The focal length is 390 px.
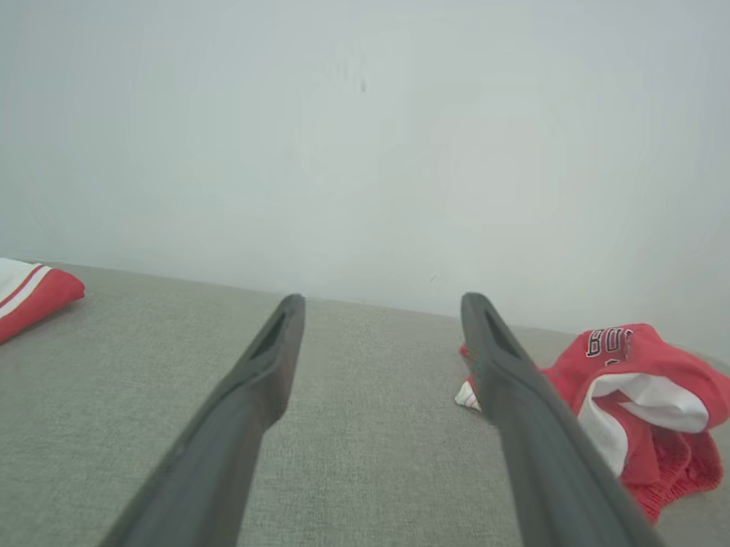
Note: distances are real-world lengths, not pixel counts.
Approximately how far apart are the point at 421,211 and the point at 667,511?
485mm

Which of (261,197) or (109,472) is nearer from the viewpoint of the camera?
(109,472)

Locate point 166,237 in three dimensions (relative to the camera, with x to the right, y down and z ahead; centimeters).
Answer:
(-31.2, -5.7, 62.6)

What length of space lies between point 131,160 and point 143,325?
1.114ft

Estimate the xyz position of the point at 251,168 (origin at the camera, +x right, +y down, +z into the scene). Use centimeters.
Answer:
(-16.9, -15.7, 59.9)

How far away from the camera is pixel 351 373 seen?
1.137ft

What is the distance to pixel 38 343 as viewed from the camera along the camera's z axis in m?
0.308

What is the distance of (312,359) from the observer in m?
0.354

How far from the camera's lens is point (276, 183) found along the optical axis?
0.609 meters

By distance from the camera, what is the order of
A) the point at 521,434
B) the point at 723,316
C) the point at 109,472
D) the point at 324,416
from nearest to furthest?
1. the point at 521,434
2. the point at 109,472
3. the point at 324,416
4. the point at 723,316

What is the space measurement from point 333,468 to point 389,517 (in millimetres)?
47

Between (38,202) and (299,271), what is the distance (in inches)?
15.93

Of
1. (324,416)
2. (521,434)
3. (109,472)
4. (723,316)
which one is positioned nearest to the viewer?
(521,434)

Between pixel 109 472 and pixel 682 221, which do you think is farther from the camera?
pixel 682 221

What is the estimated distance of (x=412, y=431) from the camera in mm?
293

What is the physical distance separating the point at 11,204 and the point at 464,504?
0.742 meters

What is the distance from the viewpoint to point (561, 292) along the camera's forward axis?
70.4cm

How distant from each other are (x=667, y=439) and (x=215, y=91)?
0.638m

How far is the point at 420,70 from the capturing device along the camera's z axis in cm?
56.1

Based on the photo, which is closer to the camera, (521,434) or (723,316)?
(521,434)

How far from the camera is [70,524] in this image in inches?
7.51

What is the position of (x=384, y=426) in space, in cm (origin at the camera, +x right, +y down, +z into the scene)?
(1.6, 11.8, 29.3)

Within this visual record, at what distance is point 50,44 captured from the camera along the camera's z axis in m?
0.522
